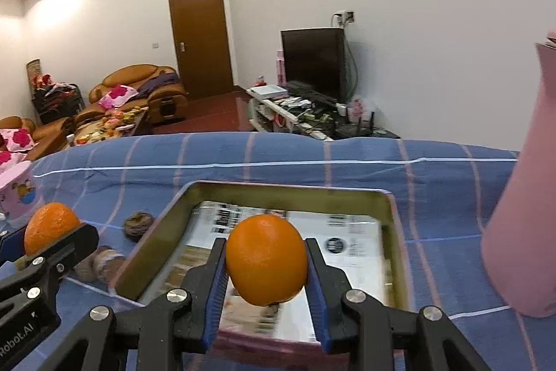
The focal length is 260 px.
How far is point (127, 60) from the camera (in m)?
3.51
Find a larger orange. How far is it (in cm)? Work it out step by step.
Position in the image: (266, 258)
Edges: (226, 268), (305, 250)
Size in the image = √((305 − 226)² + (268 − 250)²) = 81 px
Physical size ≈ 3.2 cm
Distance from the camera = focal length × physical size ÷ size in the image = 260 × 3.2 ÷ 81 = 10.3 cm
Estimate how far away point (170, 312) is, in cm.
6.7
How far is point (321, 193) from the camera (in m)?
0.24
